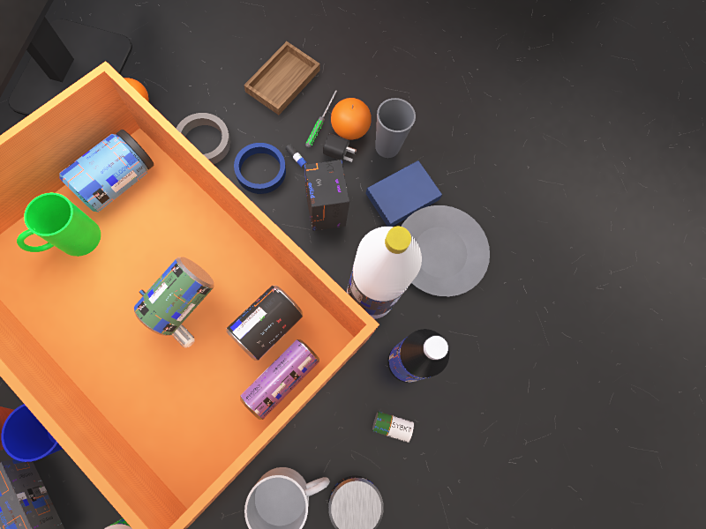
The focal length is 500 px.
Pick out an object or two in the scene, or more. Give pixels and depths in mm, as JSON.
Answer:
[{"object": "can", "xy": [173, 296], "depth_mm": 761}, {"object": "bottle", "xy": [418, 356], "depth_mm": 686}, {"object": "box", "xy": [403, 194], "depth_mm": 924}]

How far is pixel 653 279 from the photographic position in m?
0.941

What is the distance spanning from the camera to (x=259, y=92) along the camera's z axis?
98.8cm

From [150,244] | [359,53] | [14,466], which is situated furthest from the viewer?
[359,53]

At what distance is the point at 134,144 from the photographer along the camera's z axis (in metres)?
0.851

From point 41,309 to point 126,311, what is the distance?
0.456 ft

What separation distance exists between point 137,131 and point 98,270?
0.903 ft

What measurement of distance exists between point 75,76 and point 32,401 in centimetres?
63.7

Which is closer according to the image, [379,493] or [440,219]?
[379,493]

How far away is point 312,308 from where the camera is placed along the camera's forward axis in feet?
2.874

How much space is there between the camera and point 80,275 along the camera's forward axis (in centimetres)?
86.2

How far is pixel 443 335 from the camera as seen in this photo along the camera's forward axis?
2.895 ft

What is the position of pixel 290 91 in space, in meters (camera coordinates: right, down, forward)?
(-0.121, -0.338, 0.973)

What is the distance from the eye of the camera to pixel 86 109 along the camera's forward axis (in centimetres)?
81.6

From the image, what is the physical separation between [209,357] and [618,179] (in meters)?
0.852

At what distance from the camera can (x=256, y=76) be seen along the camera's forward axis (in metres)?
0.977

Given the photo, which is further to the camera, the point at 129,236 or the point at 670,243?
the point at 670,243

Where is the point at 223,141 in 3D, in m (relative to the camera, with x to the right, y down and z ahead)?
(-0.241, -0.229, 0.930)
